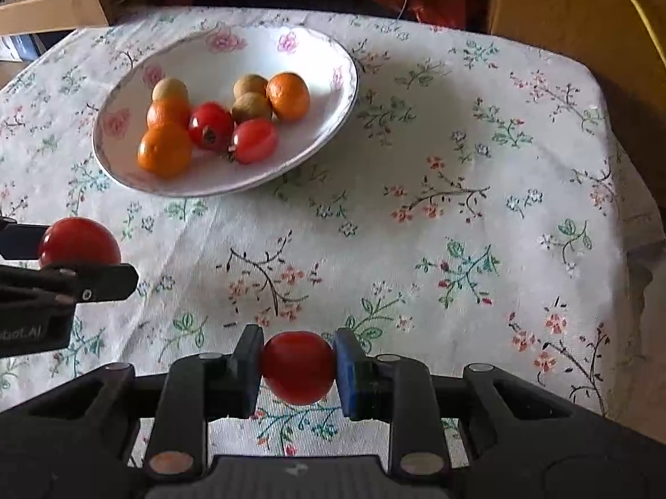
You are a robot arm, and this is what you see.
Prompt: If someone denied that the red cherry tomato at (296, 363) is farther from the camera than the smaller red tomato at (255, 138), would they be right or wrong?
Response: right

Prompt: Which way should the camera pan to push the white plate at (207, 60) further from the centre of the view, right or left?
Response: right

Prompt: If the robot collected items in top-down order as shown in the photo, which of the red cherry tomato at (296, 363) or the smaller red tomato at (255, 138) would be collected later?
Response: the red cherry tomato

